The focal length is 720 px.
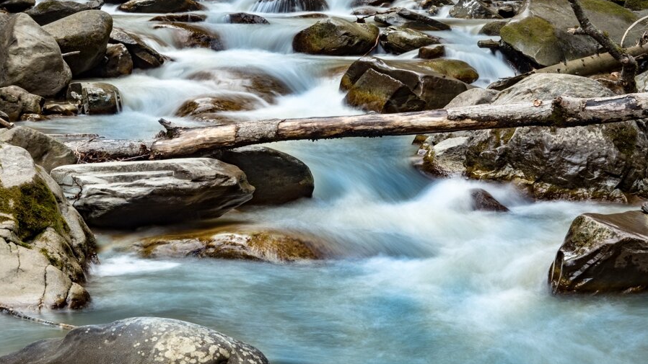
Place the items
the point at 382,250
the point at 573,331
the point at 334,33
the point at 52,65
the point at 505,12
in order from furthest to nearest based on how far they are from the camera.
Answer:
the point at 505,12 → the point at 334,33 → the point at 52,65 → the point at 382,250 → the point at 573,331

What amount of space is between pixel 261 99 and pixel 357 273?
5332mm

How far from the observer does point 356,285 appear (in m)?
5.46

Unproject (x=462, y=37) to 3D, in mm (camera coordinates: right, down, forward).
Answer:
(2602, -2731, 13438)

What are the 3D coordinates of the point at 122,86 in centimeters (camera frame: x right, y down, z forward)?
(-297, -140, 1050)

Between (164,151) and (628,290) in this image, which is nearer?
(628,290)

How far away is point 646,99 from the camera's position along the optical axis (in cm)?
587

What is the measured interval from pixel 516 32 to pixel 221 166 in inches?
283

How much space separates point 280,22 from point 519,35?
4.87 metres

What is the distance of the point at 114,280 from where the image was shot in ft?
17.0

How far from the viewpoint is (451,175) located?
304 inches

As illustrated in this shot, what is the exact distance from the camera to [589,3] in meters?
12.2

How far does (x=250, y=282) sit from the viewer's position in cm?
532

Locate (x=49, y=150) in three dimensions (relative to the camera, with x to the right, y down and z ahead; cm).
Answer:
(-235, -27, 612)

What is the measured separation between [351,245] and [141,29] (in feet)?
27.3

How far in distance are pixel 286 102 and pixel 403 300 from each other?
5881 millimetres

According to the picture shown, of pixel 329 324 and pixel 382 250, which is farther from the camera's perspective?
pixel 382 250

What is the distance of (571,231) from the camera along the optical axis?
5.19m

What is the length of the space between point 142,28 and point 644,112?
9557 mm

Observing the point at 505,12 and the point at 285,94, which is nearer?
the point at 285,94

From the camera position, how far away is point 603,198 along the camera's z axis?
695 cm

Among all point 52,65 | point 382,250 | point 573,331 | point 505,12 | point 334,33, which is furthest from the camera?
point 505,12

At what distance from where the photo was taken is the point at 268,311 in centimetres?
489
